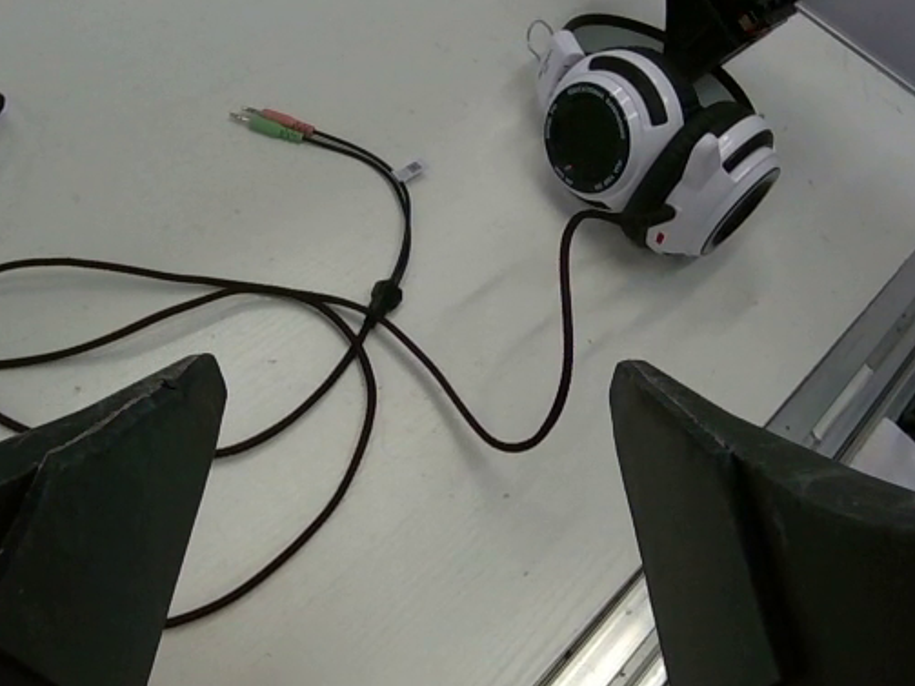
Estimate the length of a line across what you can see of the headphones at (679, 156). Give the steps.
True size ≈ 16.7 cm
Endpoints: (547, 52), (751, 213)
Size in the image = √((751 − 547)² + (213 − 52)²) = 260 px
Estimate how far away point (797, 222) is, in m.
0.506
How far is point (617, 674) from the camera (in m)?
0.332
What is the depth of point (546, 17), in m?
0.572
